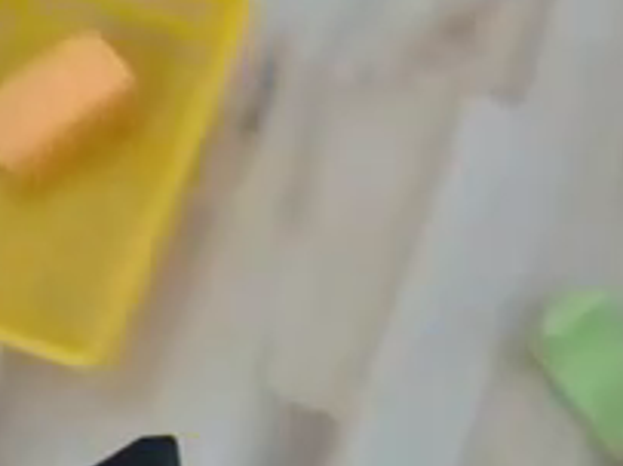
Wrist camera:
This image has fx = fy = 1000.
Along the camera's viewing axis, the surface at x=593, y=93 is 427mm out.
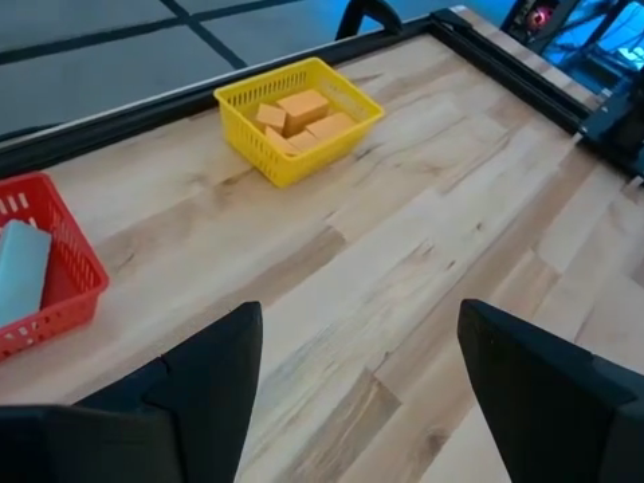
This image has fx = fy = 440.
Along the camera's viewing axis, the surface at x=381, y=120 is 572mm out.
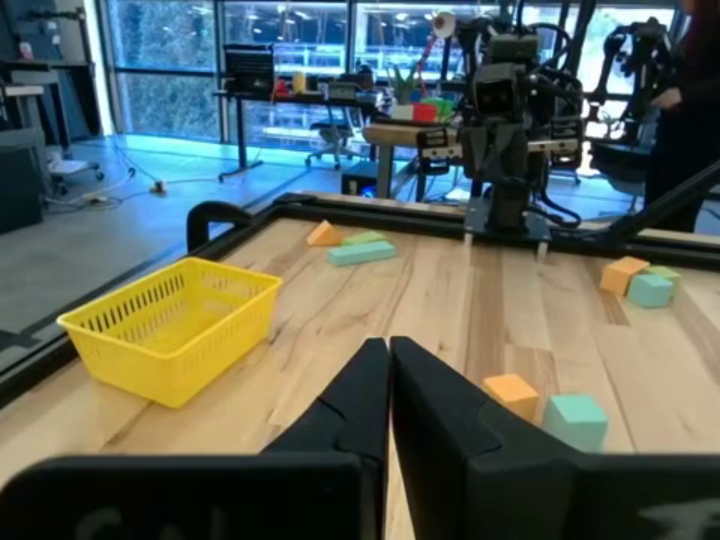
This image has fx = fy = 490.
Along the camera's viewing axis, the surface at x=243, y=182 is 4419mm out.
